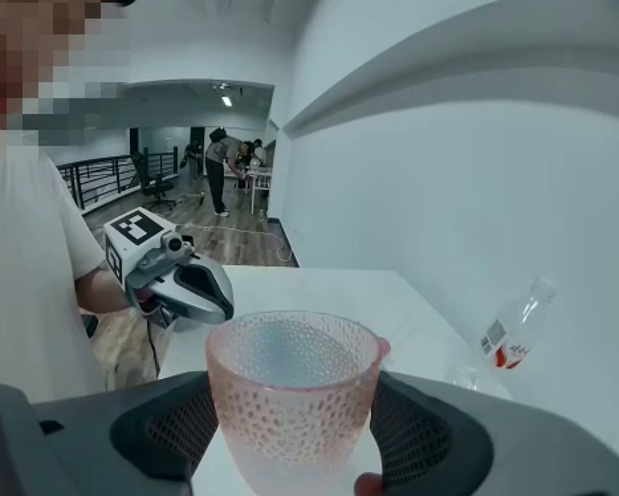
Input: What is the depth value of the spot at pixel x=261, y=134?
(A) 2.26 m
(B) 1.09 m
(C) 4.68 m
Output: (C)
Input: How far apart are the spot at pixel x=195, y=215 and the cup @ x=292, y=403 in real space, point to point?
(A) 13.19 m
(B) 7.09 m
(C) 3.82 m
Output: (C)
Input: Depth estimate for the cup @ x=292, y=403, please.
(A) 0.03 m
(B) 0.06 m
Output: (B)
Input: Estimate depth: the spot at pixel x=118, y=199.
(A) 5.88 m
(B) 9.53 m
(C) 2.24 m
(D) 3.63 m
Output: (D)
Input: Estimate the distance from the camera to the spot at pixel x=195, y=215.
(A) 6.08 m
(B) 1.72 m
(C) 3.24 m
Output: (C)
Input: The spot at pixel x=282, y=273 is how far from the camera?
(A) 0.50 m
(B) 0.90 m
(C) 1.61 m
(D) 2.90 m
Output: (A)
